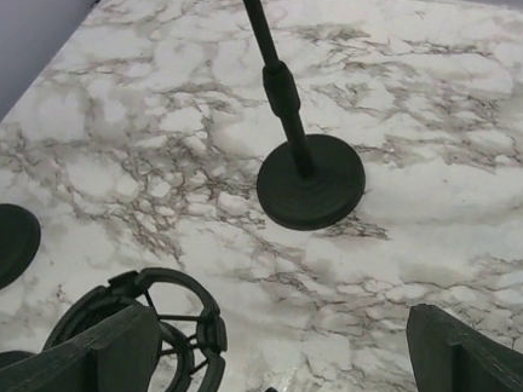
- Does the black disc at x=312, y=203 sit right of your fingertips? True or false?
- true
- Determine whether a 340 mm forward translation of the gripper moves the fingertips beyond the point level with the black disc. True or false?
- true
